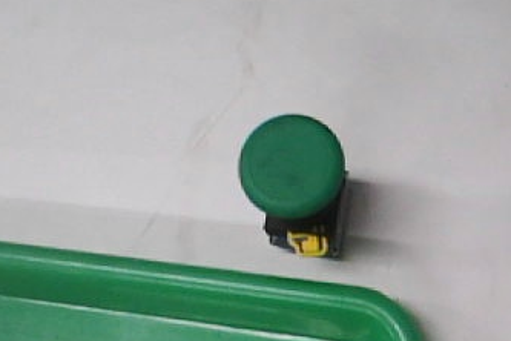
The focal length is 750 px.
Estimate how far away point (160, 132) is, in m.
0.361
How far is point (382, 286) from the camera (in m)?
0.328
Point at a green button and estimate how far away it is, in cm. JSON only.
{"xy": [292, 162], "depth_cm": 26.8}
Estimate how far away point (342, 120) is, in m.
0.353
